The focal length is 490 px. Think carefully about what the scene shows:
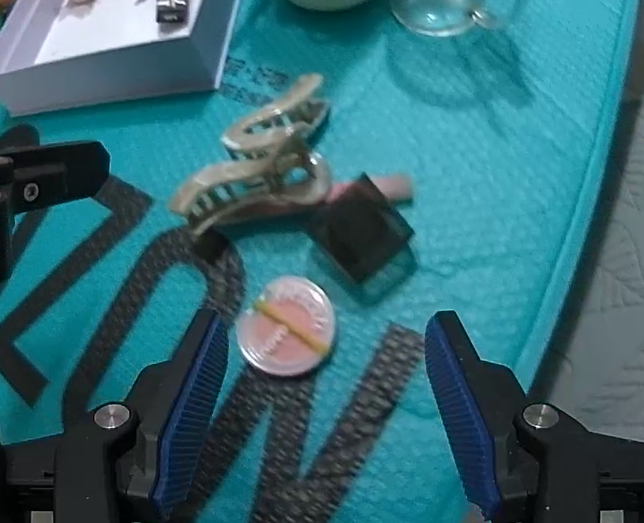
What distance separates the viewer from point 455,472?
23.1cm

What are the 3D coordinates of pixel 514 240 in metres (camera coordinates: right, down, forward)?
(0.110, -0.010, 0.265)

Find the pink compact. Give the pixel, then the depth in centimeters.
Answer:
(286, 324), 26.4 centimeters

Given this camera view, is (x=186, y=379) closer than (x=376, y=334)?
Yes

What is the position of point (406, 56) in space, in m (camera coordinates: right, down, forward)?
(0.060, -0.144, 0.319)

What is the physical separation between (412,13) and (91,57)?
0.773ft

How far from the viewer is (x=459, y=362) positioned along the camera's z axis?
10.0 centimetres

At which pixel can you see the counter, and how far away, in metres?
[533,95], 0.291 metres

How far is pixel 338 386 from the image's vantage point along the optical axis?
26.0cm

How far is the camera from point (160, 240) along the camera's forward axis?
0.31 metres

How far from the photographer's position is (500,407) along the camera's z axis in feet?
0.28

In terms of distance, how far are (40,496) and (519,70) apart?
1.130ft

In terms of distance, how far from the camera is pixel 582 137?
0.898 ft

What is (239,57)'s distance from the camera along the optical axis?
346 mm

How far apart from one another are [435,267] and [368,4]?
21.8 centimetres

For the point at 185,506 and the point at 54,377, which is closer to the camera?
the point at 185,506

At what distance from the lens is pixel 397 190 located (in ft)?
0.92

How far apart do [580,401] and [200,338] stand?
0.31 metres
